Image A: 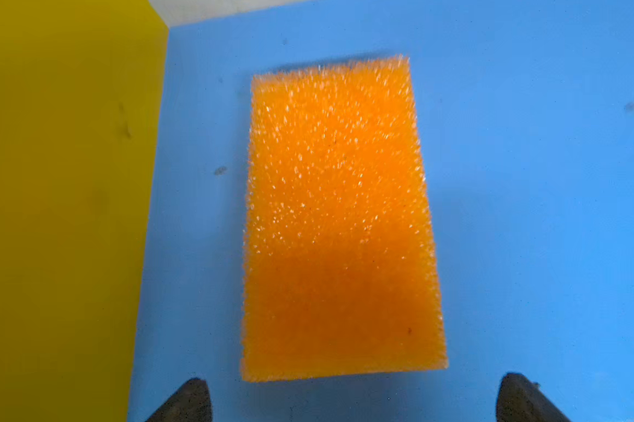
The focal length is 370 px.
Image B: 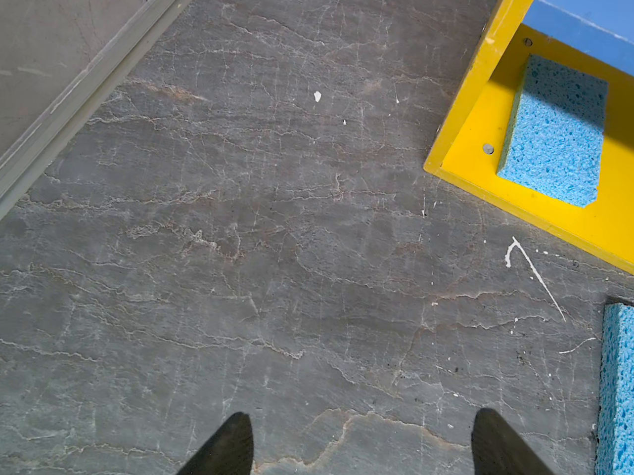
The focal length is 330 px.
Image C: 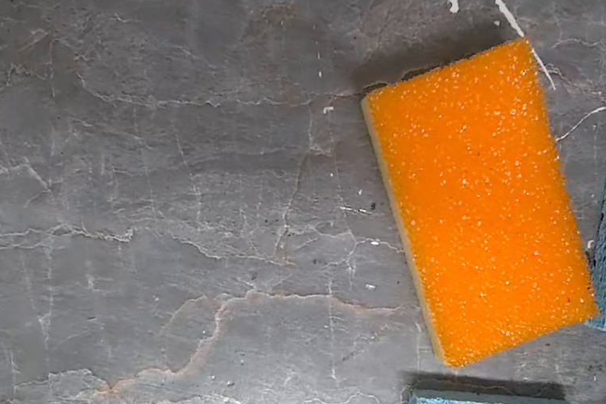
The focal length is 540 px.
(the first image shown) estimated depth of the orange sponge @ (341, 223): 13.8 cm
